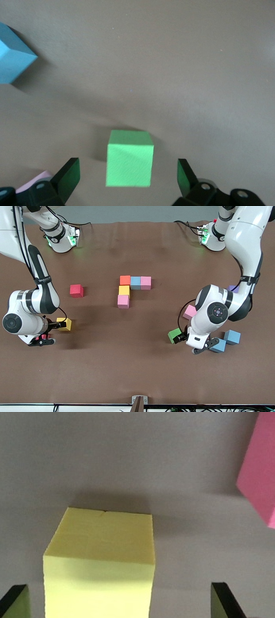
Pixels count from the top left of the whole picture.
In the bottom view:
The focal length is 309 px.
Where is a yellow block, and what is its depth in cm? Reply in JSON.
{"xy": [99, 575], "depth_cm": 17.1}
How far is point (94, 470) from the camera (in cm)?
21.3
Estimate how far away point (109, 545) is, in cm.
18.3
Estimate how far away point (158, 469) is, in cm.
21.3
